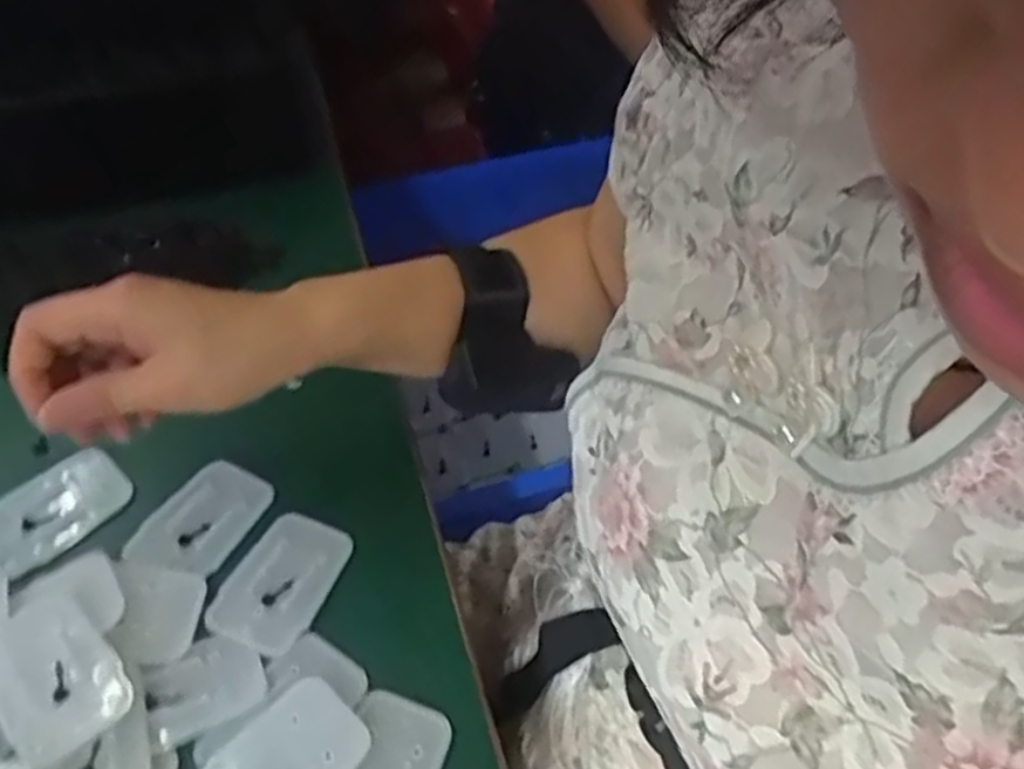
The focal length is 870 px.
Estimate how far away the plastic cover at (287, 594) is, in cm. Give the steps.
Edge pixels: (318, 520), (243, 644)
Actual span: about 6.9 cm
Apparent span = sqrt((318 - 243)^2 + (644 - 520)^2) = 145 px
Distance = focal length * actual span / apparent span = 870 * 6.9 / 145 = 41.4 cm
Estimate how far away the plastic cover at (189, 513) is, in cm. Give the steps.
Edge pixels: (121, 557), (273, 487)
Actual span: about 8.4 cm
Apparent span = sqrt((273 - 121)^2 + (557 - 487)^2) = 167 px
Distance = focal length * actual span / apparent span = 870 * 8.4 / 167 = 43.8 cm
